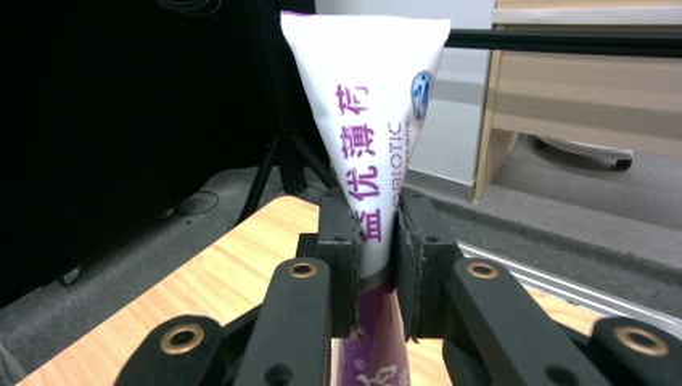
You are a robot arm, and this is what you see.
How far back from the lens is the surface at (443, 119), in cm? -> 134.4 centimetres
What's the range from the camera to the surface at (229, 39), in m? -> 1.403 metres
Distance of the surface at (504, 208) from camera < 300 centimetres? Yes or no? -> Yes
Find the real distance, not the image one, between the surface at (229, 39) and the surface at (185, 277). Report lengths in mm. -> 1246 millimetres
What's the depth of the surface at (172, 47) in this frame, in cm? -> 124.6 centimetres
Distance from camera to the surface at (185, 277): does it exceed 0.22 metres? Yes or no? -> Yes
